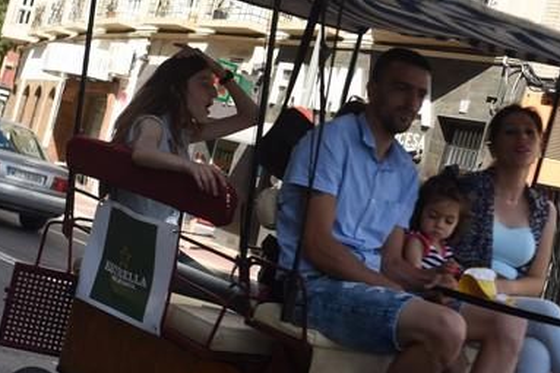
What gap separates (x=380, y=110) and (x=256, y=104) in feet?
4.59

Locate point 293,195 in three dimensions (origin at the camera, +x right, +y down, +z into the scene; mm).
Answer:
(46, 31, 4323)

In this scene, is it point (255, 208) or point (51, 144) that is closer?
point (255, 208)

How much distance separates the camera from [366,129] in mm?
4390

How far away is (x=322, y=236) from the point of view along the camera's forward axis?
4126mm

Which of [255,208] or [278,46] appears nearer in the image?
[255,208]

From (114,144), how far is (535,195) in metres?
1.81

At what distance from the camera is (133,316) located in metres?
4.24

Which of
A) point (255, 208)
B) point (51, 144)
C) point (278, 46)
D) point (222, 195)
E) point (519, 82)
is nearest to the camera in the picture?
point (222, 195)

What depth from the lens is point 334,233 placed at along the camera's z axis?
14.1 feet

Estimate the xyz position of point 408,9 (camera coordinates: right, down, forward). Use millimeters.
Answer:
(449, -618, 4249)

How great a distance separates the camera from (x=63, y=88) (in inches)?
1758

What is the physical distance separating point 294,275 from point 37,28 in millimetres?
47913

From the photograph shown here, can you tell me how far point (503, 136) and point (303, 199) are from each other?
1.14 meters

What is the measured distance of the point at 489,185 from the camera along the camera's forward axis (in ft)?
16.5

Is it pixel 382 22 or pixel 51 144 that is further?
pixel 51 144

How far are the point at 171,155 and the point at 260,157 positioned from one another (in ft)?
2.59

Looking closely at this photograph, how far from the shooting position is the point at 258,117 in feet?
16.6

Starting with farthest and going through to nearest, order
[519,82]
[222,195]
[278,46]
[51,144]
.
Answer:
[51,144], [278,46], [519,82], [222,195]

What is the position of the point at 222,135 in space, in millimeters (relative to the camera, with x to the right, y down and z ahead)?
(-266, -239, 5658)

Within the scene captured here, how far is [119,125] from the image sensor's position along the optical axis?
5052 mm

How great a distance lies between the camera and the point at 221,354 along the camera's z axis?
12.8 ft

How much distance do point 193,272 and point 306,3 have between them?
4.32 ft
